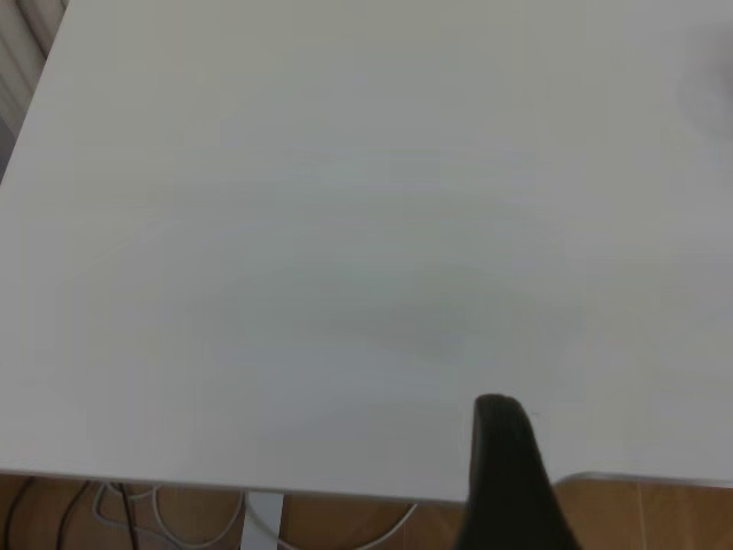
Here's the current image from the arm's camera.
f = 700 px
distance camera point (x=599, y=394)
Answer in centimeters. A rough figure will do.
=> 48cm
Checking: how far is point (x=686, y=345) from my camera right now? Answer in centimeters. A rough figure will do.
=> 49cm
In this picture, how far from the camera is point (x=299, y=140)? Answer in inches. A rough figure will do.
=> 23in
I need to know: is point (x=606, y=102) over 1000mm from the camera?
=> no
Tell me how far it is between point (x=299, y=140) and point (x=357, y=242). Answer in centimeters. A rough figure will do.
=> 11cm
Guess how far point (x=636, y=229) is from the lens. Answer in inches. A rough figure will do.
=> 21in
